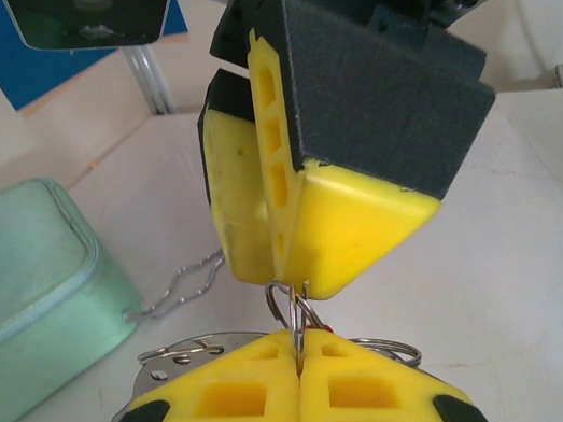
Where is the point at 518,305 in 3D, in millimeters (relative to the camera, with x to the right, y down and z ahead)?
(184, 73, 323)

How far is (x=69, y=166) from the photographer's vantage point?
71.8 cm

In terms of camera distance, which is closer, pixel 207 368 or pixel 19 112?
pixel 207 368

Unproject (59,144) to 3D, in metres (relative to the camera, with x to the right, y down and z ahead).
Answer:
(-0.365, -0.109, 0.701)

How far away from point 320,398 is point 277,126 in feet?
0.189

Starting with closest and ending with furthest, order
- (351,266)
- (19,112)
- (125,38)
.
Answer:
1. (351,266)
2. (125,38)
3. (19,112)

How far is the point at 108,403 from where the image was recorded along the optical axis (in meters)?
0.353

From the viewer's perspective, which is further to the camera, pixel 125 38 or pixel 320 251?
pixel 125 38

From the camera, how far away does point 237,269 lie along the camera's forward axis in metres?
0.141

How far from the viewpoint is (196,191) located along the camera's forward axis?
1.884 ft

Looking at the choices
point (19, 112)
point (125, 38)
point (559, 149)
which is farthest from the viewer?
point (19, 112)

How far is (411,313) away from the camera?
1.123ft

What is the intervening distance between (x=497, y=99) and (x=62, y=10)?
0.578m

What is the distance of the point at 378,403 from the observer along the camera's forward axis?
0.073 meters

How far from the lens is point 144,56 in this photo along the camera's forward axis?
32.26 inches

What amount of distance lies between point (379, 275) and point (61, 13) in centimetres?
32.4

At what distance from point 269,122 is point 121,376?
1.128 ft

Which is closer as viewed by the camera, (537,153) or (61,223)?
(61,223)

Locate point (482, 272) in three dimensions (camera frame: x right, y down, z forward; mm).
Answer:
(171, 52, 354)

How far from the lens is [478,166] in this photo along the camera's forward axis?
463mm

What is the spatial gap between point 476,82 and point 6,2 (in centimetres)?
12.0

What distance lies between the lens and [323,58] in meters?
0.086

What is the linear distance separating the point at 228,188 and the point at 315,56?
6.4 centimetres
